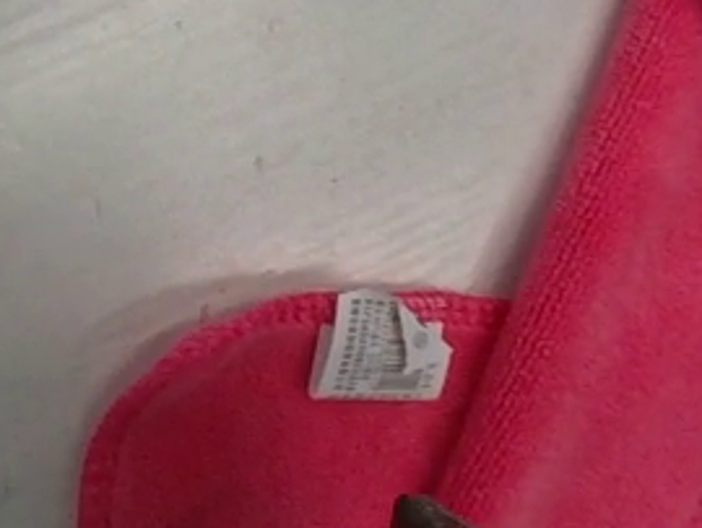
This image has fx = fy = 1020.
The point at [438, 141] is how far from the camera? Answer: 18.3 centimeters
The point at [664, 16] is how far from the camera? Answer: 18.7 centimeters
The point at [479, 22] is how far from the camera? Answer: 18.4 centimeters
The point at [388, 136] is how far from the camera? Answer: 18.0 centimeters
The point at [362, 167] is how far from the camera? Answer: 17.8 centimeters
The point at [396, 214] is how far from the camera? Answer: 18.2 centimeters
